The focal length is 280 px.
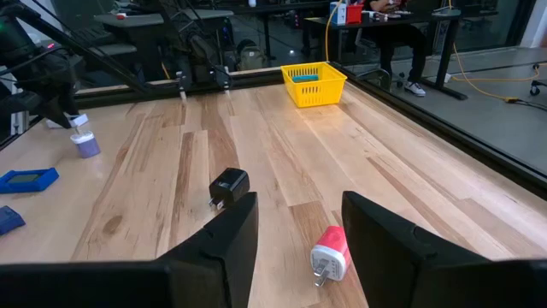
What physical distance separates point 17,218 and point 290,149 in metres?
0.357

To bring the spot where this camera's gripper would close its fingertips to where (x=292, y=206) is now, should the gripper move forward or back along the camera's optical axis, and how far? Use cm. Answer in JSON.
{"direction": "forward", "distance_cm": 21.5}

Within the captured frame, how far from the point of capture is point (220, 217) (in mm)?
81

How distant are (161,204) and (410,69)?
151.22 inches

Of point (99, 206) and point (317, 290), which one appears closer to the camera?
point (317, 290)

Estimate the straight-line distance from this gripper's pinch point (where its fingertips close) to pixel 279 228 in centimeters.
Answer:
19.5

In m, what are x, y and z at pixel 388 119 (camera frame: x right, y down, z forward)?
(0.211, -0.068, 0.524)

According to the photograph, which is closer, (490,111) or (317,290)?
(317,290)

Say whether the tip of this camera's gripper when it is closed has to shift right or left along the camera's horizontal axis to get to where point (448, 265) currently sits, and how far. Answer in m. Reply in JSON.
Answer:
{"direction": "right", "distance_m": 0.022}

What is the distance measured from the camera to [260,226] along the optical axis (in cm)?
30.0

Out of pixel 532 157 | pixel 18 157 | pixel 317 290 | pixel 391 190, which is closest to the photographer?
pixel 317 290

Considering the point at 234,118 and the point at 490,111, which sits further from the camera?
the point at 490,111

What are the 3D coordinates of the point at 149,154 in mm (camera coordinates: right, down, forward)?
(-216, -1, 462)

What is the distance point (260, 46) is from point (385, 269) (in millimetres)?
4314

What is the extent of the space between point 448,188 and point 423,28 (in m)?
3.829

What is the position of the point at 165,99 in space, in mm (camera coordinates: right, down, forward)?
(-295, -145, 723)

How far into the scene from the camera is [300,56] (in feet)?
13.203

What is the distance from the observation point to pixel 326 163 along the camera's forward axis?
399mm

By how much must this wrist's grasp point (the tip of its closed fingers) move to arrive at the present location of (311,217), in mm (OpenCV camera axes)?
(27, 51, 197)

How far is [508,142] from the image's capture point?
94.77 inches

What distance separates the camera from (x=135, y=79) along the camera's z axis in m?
0.707

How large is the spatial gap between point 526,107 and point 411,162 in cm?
370.8

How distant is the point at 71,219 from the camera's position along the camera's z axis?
0.328 meters

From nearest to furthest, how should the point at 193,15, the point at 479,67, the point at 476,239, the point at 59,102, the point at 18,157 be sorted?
the point at 476,239 → the point at 18,157 → the point at 59,102 → the point at 193,15 → the point at 479,67

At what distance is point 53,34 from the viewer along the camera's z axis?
25.05 inches

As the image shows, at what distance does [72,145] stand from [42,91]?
0.109 metres

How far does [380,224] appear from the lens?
7.5 cm
